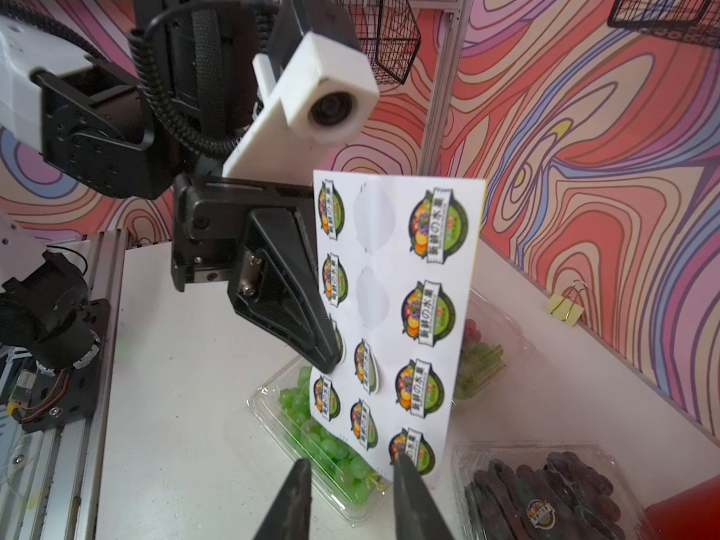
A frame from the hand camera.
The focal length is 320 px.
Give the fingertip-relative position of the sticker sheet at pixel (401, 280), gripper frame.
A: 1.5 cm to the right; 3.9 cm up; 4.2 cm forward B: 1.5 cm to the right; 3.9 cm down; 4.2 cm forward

A: 1.5 cm to the right; 3.9 cm up; 4.2 cm forward

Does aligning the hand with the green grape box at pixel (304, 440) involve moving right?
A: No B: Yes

A: No

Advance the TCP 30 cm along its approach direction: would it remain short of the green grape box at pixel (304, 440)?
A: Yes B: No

B: No

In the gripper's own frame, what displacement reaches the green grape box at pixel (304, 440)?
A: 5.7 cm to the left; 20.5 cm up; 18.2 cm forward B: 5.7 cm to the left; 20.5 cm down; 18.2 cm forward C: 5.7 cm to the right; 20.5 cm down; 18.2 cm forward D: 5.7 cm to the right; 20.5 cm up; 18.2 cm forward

B: 5.7 cm to the left; 20.5 cm down; 18.2 cm forward

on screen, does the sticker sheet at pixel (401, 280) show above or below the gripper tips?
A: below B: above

B: above

